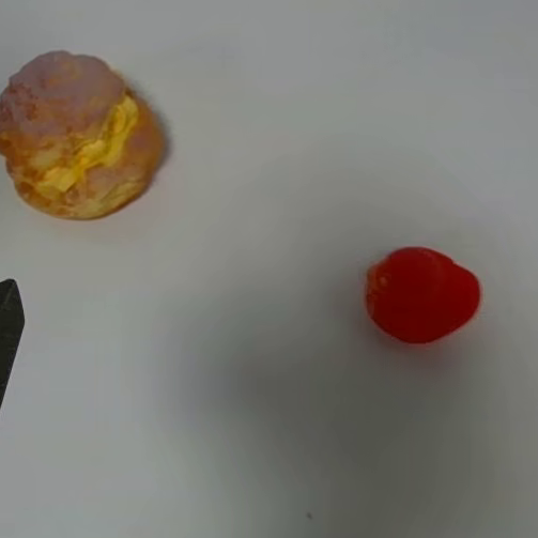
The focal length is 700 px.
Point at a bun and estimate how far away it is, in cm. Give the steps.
Location: (75, 127)
Opposite edges: (26, 64), (121, 207)
Apparent size = sqrt((121 - 26)^2 + (207 - 64)^2) = 172 px
Real size: about 7.6 cm
Depth = focal length * real size / apparent size = 700 * 7.6 / 172 = 30.9 cm
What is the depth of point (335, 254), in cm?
34.6
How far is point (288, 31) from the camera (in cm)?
39.5
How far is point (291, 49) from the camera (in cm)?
39.0
